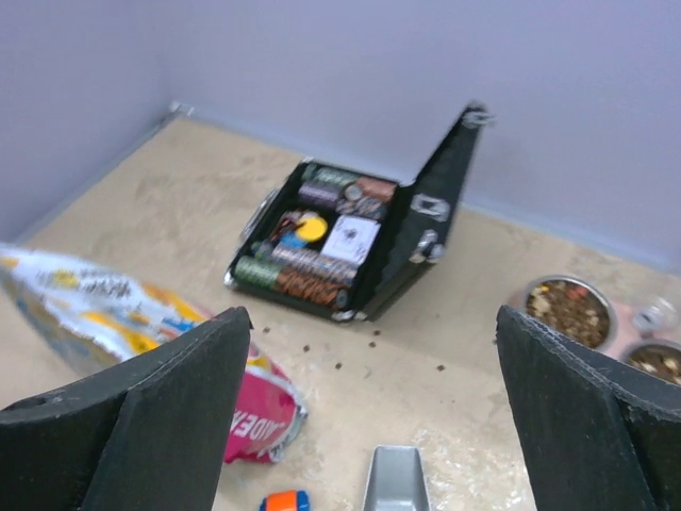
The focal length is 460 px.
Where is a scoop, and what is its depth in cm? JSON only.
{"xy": [395, 483], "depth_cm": 55.3}
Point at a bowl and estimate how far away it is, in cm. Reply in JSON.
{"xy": [659, 357], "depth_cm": 61.4}
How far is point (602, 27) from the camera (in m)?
0.582
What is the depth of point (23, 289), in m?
0.430
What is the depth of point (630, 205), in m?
0.732
